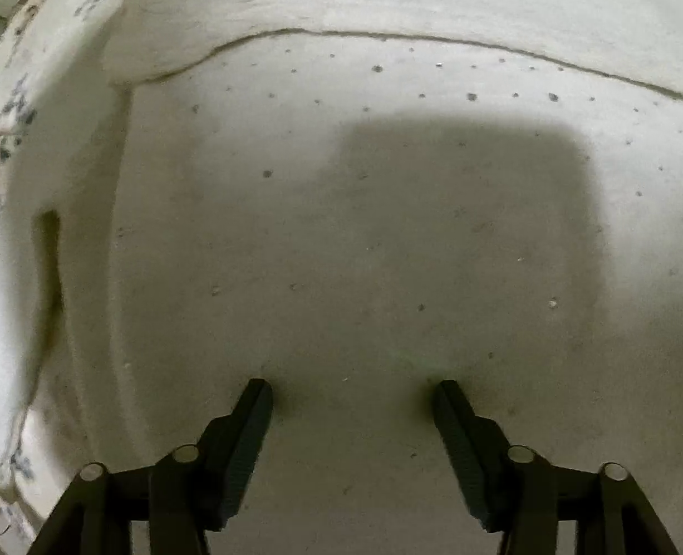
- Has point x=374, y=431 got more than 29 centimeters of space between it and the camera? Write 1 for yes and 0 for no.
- 0
